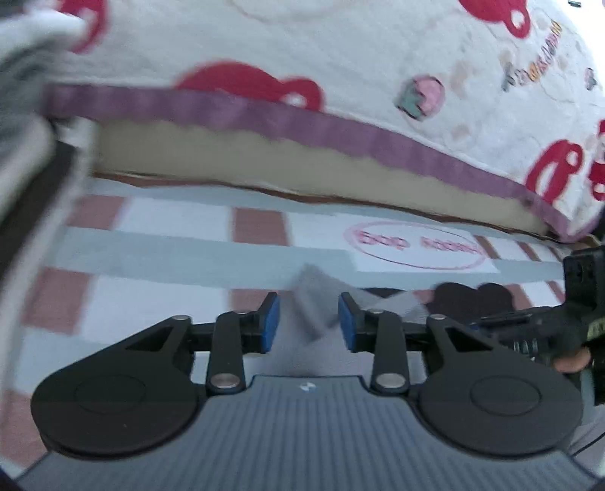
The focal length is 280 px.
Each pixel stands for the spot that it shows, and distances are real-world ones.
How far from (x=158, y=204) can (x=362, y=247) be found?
26.0cm

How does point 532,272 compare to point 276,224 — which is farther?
point 532,272

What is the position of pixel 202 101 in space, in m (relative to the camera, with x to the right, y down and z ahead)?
(-0.122, -0.160, 0.293)

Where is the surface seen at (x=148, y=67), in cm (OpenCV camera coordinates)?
(-18.0, -19.5, 24.7)

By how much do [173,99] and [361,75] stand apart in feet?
0.76

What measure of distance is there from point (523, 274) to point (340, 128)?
0.45m

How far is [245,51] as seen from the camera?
10.45 inches

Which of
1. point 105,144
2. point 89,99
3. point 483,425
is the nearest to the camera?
point 483,425

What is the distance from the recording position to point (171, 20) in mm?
218

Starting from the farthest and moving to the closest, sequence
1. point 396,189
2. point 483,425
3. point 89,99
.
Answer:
point 396,189, point 89,99, point 483,425

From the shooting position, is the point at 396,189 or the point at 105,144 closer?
the point at 105,144

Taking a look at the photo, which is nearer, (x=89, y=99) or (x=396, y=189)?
(x=89, y=99)

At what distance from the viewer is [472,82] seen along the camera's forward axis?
0.32 meters

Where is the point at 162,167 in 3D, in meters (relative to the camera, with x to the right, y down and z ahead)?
(-0.194, -0.094, 0.341)

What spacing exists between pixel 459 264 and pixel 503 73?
323 mm

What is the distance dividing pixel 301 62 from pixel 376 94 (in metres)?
0.11

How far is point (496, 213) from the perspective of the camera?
1.712ft

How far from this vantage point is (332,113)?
1.101ft

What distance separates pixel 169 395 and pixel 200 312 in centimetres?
18.8

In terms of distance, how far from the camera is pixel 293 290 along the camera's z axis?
0.27m

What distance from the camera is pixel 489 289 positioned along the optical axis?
36.4cm

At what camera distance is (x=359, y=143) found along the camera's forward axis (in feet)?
1.21

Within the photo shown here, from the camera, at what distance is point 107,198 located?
0.961 feet
